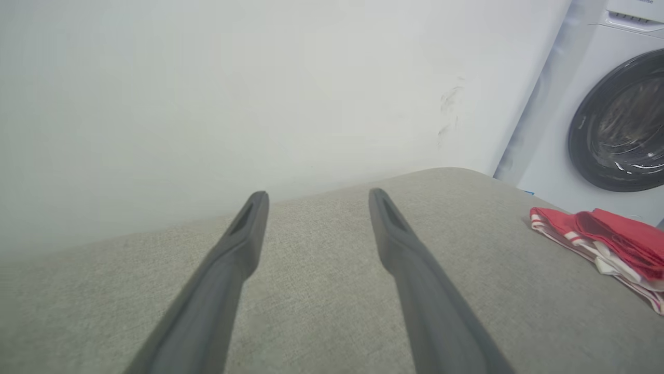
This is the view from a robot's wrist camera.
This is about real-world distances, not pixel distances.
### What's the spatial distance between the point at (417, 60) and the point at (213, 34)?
43 centimeters

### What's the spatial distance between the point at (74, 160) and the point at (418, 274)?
45 centimeters

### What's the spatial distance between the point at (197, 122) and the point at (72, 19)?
17 centimeters

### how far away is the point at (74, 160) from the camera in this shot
32 centimeters

